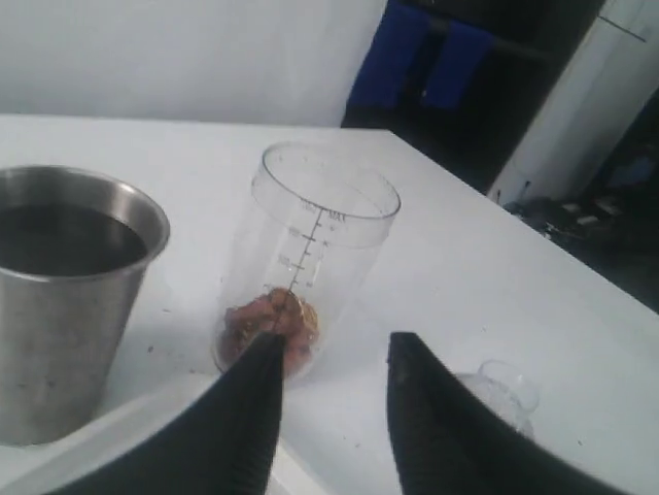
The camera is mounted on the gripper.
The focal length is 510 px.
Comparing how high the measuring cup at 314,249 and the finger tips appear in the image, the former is higher.
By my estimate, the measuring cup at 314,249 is 27.8 centimeters from the camera.
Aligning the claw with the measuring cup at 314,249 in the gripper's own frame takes 0.9 centimeters left and 3.8 centimeters down.
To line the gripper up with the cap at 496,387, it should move 10.4 centimeters right and 13.6 centimeters down.
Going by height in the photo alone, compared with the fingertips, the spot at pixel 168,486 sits lower.
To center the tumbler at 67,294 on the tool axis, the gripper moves 10.5 centimeters left and 2.5 centimeters down.
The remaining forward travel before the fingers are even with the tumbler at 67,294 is 7.9 centimeters.
